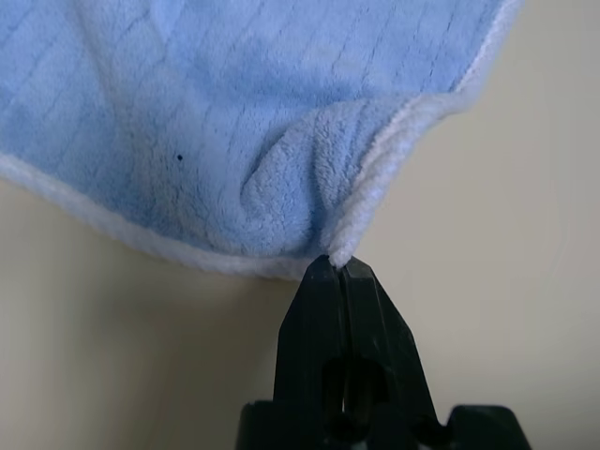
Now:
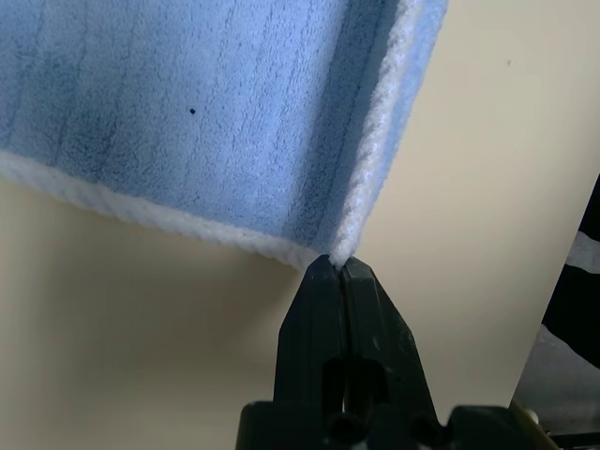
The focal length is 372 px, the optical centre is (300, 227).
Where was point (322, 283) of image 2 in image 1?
on the gripper
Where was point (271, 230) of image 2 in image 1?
hidden
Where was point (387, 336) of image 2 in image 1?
on the gripper
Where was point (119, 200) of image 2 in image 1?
moved
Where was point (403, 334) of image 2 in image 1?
on the gripper
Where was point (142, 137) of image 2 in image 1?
hidden
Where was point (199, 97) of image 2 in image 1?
hidden
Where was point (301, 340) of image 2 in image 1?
on the gripper
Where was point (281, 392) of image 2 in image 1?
on the gripper
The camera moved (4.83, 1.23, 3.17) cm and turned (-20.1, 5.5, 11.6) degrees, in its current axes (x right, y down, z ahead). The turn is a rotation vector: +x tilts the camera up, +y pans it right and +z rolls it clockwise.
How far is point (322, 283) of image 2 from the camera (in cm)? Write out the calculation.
Same point in image 1: it moves with the camera, so can't triangulate
Depth: about 9.4 cm
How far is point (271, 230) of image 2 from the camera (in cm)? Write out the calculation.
Same point in image 1: hidden, so can't triangulate
Depth: about 12.8 cm
